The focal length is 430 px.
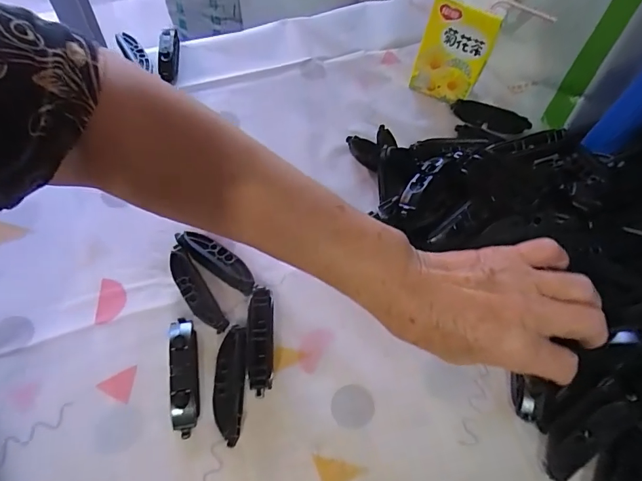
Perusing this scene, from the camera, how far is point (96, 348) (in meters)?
0.32

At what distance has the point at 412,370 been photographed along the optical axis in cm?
32.8

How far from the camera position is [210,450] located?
29.4 centimetres

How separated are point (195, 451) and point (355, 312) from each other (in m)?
0.15

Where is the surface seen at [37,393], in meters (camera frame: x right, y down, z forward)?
(-0.198, 0.107, 0.298)

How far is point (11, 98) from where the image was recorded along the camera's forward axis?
0.19 m

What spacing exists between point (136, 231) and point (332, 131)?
210 mm

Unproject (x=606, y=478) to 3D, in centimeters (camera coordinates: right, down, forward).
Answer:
(19.5, 16.2, 29.0)

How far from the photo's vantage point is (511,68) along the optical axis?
1.500 ft

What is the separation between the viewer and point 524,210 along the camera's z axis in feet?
1.11

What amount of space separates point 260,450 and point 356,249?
0.16m

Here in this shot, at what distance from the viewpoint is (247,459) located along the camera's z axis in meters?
0.29

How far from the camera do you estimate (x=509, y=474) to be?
298 mm

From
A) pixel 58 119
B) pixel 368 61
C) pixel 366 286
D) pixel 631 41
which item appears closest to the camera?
pixel 58 119

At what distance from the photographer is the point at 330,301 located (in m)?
0.35

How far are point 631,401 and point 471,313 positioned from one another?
0.15 m

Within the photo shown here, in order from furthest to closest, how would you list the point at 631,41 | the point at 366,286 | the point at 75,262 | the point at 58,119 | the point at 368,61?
the point at 368,61, the point at 631,41, the point at 75,262, the point at 366,286, the point at 58,119

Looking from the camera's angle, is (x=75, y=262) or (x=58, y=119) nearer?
(x=58, y=119)

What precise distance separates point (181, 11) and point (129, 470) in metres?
0.92

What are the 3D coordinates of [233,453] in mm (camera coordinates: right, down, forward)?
(-60, 148, 294)

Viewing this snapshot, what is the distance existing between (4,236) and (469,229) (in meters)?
0.38

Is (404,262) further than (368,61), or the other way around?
(368,61)

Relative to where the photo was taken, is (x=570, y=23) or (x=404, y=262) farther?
(x=570, y=23)
